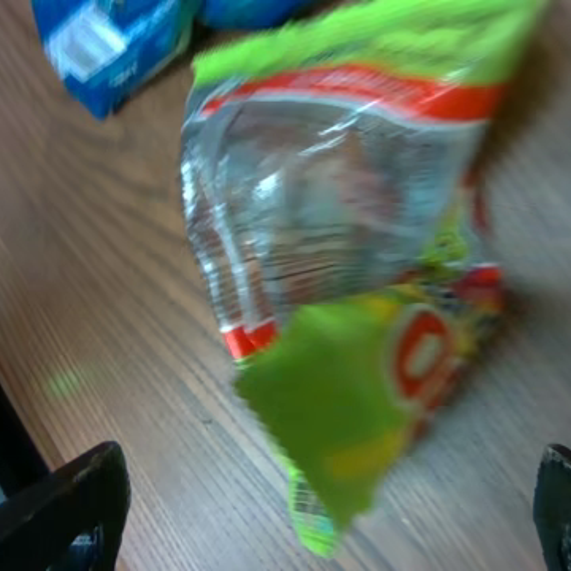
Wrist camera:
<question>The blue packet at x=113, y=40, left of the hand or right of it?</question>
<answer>Left</answer>
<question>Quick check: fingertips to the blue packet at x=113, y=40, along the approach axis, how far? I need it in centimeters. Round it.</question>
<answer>Approximately 12 centimeters</answer>
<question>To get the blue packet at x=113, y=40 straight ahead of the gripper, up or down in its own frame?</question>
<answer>Up</answer>
